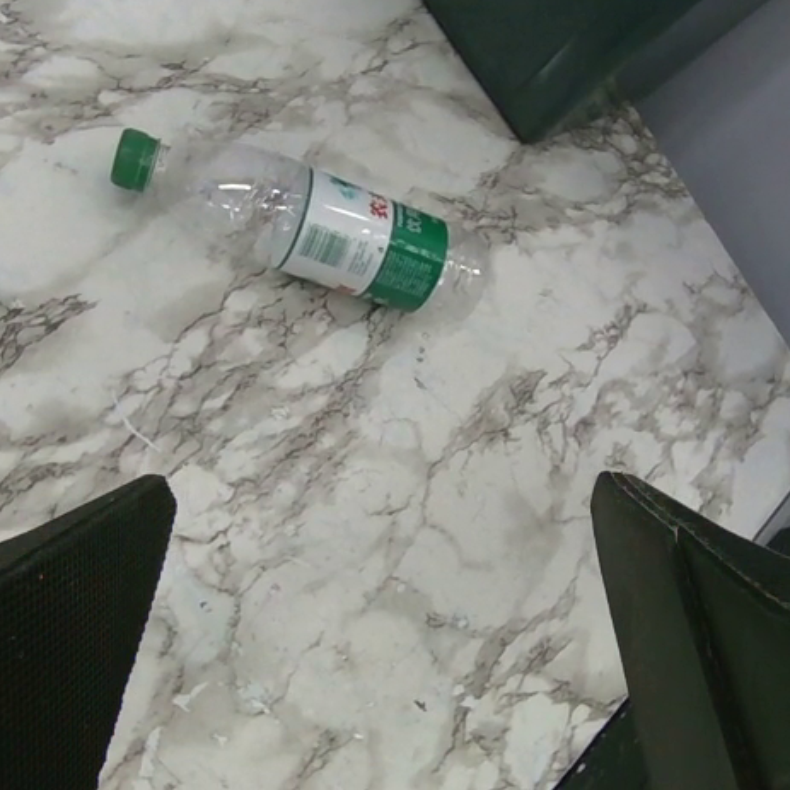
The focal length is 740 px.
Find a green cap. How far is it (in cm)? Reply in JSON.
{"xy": [135, 156], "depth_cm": 39.1}
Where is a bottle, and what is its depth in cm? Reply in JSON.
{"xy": [290, 217], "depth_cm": 42.2}
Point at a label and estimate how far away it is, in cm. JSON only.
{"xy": [371, 246], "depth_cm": 43.0}
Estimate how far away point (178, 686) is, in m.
0.358
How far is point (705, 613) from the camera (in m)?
0.097
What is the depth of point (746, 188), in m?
0.726
